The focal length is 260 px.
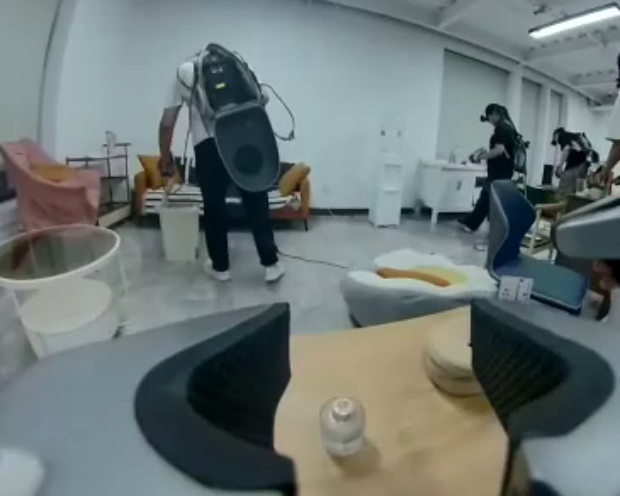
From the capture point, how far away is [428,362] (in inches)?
19.19

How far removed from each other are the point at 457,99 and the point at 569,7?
2.035m

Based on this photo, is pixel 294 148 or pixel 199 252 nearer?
pixel 199 252

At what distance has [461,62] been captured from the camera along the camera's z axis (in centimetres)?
268.9

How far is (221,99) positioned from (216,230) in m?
0.767

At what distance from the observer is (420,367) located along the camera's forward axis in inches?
20.95

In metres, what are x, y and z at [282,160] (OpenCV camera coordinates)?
(-0.355, -1.022, 3.015)

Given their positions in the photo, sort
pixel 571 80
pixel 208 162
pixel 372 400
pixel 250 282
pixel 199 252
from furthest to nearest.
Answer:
pixel 571 80, pixel 199 252, pixel 250 282, pixel 208 162, pixel 372 400

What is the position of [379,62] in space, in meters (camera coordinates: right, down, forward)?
(0.775, -2.361, 2.625)

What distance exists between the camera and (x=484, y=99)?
9.608ft

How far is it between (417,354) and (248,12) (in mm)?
3545

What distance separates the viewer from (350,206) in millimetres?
3321

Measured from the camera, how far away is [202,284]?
1725mm

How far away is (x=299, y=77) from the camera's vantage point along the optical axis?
265.6 centimetres

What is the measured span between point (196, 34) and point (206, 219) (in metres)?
2.389

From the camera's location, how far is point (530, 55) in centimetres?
231.2

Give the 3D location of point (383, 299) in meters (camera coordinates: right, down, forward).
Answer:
(0.279, 0.214, 1.010)

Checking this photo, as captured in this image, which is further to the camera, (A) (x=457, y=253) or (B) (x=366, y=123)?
(B) (x=366, y=123)

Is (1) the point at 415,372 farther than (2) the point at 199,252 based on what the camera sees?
No

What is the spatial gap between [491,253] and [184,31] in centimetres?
361.2

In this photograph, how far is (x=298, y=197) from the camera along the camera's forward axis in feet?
8.195

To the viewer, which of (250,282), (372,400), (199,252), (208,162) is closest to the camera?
(372,400)

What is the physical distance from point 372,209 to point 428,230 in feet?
2.379
